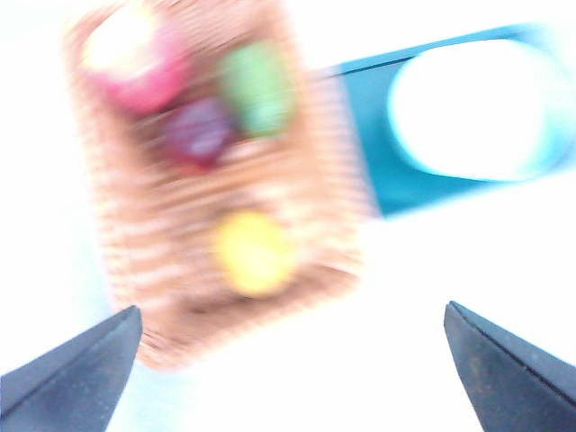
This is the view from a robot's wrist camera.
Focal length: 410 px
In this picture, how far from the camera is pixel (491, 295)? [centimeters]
40.3 cm.
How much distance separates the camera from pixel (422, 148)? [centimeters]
37.8 cm.
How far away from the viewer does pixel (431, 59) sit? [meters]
0.390 m.
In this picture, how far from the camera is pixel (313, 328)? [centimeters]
37.6 cm.
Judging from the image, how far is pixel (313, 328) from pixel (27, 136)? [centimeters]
31.6 cm.
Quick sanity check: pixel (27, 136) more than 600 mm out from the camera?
Nope.
